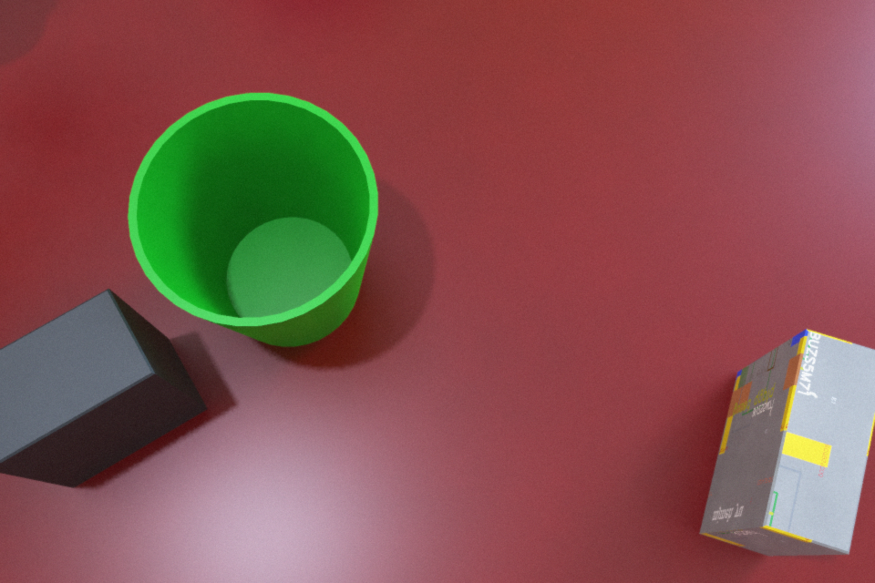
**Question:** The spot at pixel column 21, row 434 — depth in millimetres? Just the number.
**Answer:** 325

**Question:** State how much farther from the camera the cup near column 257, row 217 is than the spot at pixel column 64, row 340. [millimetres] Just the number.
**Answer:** 87

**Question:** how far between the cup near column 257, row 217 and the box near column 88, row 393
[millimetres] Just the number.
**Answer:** 122

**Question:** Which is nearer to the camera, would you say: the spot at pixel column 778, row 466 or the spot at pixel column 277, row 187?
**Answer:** spot at pixel column 778, row 466

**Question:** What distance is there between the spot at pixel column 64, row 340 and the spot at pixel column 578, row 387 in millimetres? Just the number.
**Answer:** 210

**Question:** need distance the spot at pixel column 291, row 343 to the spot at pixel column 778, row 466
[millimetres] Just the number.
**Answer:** 200

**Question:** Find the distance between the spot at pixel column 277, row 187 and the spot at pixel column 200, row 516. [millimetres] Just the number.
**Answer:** 143

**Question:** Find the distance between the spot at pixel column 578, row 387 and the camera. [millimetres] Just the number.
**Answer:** 412

